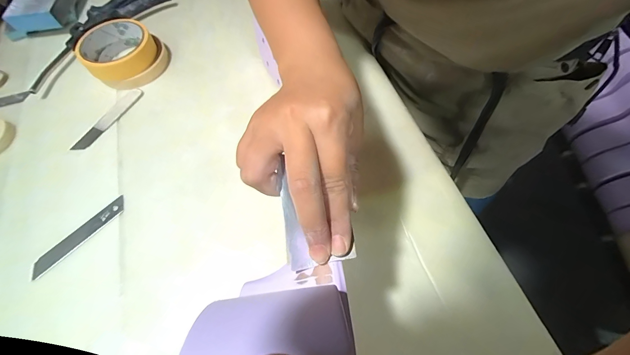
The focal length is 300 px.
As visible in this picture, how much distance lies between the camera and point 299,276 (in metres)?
0.186

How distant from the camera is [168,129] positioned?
0.366 meters

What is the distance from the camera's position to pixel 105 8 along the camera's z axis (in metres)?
0.445

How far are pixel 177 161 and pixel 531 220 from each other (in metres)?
1.093

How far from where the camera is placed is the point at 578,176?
926 millimetres

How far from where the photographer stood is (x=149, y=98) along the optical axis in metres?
0.385

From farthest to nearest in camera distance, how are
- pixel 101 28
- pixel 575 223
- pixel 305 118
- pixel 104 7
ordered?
pixel 575 223 > pixel 104 7 > pixel 101 28 > pixel 305 118

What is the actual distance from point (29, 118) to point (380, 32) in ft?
1.476

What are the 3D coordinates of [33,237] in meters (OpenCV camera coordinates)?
(-0.286, 0.061, 0.309)

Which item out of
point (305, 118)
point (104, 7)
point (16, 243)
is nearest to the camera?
point (305, 118)

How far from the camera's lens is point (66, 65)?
0.420 m

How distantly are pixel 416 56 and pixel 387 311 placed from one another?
0.903ft

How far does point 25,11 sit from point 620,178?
1.324 metres

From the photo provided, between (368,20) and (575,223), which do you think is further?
(575,223)

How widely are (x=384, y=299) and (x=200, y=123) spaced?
0.286 m

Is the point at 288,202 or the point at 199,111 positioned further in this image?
the point at 199,111

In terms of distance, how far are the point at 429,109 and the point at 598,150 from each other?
803mm

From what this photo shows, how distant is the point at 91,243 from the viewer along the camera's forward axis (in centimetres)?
30.7

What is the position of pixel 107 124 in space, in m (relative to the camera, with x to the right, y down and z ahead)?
(-0.252, -0.064, 0.369)

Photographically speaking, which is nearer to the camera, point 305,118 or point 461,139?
point 305,118

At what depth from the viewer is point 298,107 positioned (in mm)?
180

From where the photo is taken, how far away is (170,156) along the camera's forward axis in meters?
0.353

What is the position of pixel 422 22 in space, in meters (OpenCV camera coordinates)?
(0.096, -0.138, 0.272)
